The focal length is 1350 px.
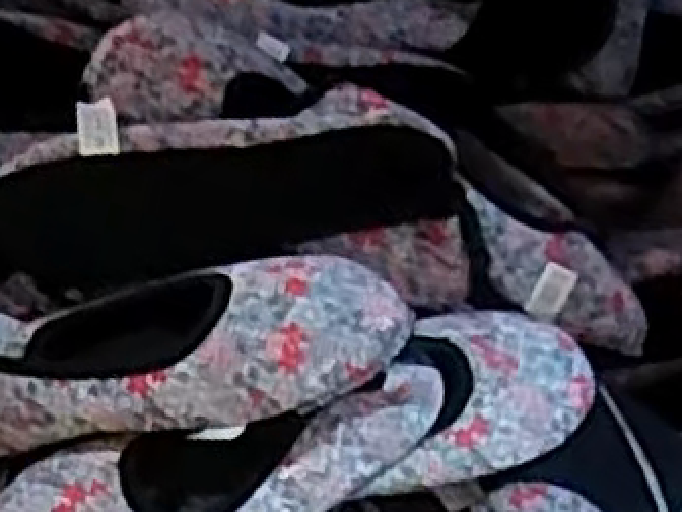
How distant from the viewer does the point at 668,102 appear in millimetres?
1068

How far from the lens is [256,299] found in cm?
66.6

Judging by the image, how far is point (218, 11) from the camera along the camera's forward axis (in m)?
0.89

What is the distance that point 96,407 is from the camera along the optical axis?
661mm

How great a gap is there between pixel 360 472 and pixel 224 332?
0.12 meters

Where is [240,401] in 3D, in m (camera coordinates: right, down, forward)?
(-0.048, 0.070, 0.646)

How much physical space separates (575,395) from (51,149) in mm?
325

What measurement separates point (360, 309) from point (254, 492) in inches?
4.33

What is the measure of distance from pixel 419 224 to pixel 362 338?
0.18 metres

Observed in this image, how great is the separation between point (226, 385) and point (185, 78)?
23.3 centimetres

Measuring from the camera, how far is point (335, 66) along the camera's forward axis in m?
0.90

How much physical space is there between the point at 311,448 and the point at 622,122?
0.49m

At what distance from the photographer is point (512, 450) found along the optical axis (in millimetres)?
751

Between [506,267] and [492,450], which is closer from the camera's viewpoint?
[492,450]

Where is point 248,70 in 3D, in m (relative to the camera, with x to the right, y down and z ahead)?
(-0.055, -0.110, 0.811)

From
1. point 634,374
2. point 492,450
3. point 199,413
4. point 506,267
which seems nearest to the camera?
point 199,413

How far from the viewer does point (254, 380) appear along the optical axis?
0.64 meters

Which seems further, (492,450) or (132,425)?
(492,450)

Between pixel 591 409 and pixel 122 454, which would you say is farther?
pixel 591 409

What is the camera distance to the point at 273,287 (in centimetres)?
67.2

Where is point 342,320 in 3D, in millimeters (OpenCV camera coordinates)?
(0, 31, 653)

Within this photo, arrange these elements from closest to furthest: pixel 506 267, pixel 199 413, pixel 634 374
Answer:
1. pixel 199 413
2. pixel 506 267
3. pixel 634 374

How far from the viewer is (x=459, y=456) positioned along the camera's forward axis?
743mm
